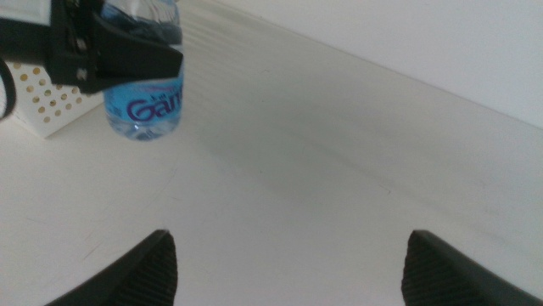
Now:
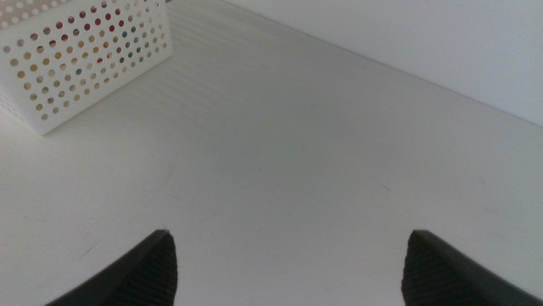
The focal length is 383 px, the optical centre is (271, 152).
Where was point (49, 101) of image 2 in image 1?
[51, 104]
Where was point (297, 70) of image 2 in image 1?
[297, 72]
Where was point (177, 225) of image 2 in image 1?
[179, 227]
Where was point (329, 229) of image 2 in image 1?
[330, 230]
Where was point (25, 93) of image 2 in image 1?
[27, 96]
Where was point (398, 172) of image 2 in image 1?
[398, 173]
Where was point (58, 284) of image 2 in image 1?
[59, 285]
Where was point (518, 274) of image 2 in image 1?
[519, 274]
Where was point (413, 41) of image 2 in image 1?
[413, 43]
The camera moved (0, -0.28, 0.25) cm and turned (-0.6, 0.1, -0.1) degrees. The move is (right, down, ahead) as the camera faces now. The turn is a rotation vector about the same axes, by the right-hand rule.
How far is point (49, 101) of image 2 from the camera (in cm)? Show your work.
Same point in image 1: (51, 104)
Lens distortion: small
Without the rotation = (51, 104) rotated by (0.6, -0.1, 0.1) degrees = (50, 99)
Shift in y = 99 - 101 = -2 px, too small to triangulate
Depth by eye ≈ 47.2 cm
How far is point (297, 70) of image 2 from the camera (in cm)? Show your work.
Same point in image 1: (297, 72)
Lens distortion: small
Without the rotation = (297, 72) rotated by (0.6, -0.1, 0.1) degrees = (297, 68)
Shift in y = 68 - 70 = -2 px, too small to triangulate
Depth by eye ≈ 58.0 cm
